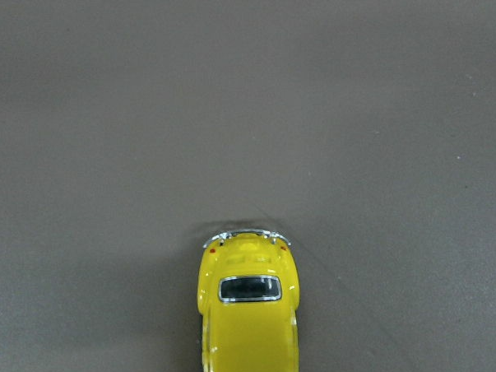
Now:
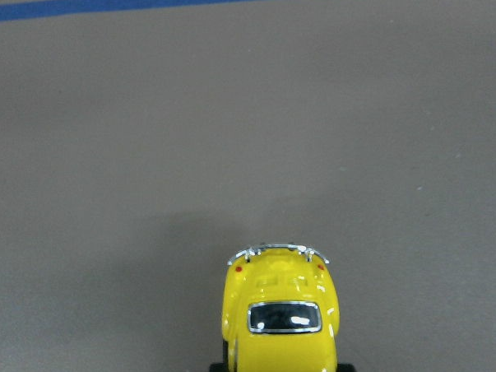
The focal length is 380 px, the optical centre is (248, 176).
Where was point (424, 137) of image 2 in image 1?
[461, 105]
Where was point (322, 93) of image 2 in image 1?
[354, 51]
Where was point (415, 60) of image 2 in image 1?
[457, 21]
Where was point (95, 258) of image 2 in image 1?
[100, 216]
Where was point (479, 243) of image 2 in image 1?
out of view
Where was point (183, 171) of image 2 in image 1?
[200, 127]
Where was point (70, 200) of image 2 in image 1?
[75, 152]
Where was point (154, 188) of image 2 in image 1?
[167, 144]
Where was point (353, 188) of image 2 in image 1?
[382, 156]
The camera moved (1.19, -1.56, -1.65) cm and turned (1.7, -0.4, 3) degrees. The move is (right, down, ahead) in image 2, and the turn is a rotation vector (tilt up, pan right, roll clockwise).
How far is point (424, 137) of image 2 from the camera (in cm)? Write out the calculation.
Match in image 1: (461, 105)
Lens distortion: small
Without the rotation = (461, 105) rotated by (-1.7, 0.4, -3) degrees = (460, 105)
Parallax in x = 460 − 424 = 36 px
Pixels from centre = 460 − 248 = 212 px
Depth = (focal length × move right − pixels from centre × move ahead) / parallax = (380 × 1.19 − 212 × (-1.65)) / 36 = (452.2 − (-349.8)) / 36 = 802 / 36 = 22.3 cm
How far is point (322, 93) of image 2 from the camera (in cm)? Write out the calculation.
Match in image 1: (354, 51)
Lens distortion: small
Without the rotation = (354, 51) rotated by (-1.7, 0.4, -3) degrees = (349, 58)
Parallax in y = 58 − 93 = -35 px
Pixels from centre = 58 − 176 = -118 px
Depth = (focal length × move down − pixels from centre × move ahead) / parallax = (380 × (-1.56) − (-118) × (-1.65)) / (-35) = (-592.8 − 194.7) / (-35) = -787.5 / (-35) = 22.5 cm
